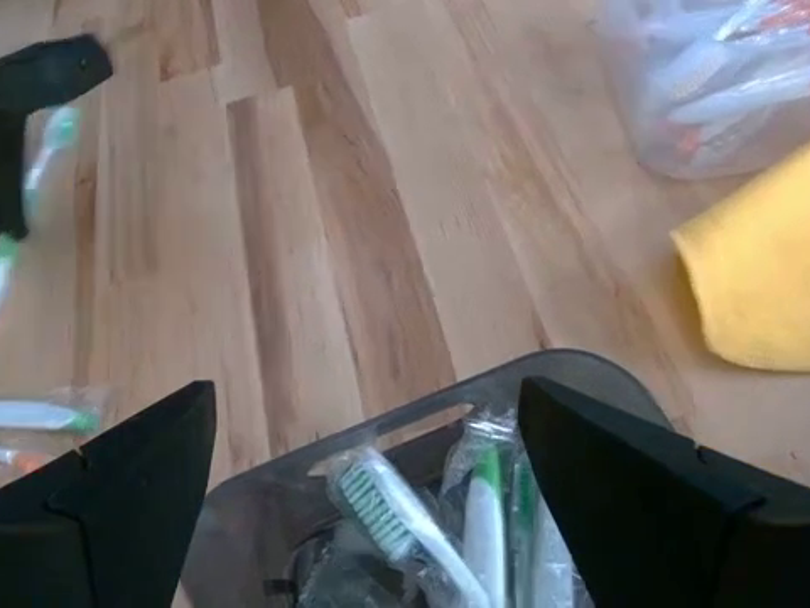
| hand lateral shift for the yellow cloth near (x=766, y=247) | Right 161 millimeters. |
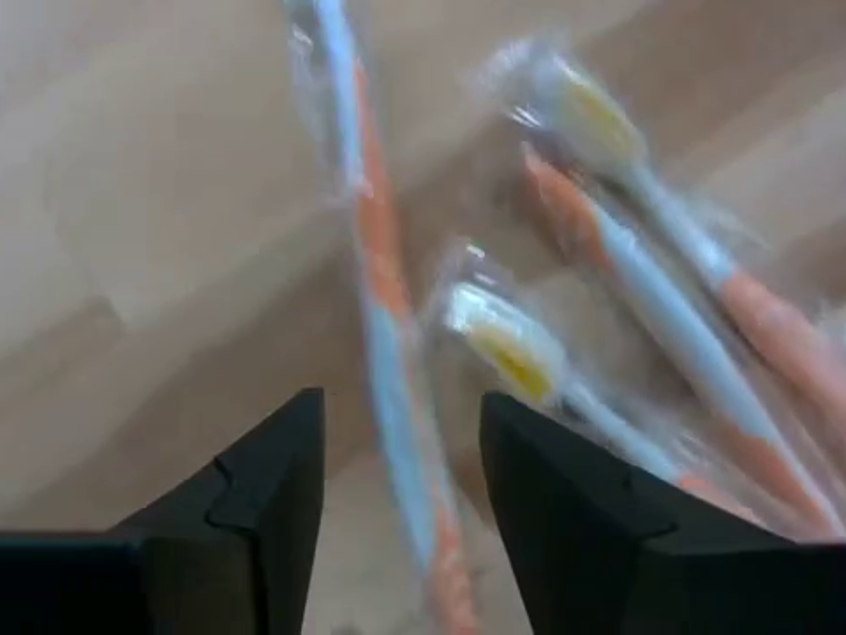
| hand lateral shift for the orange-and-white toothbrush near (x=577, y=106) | Right 46 millimeters. |
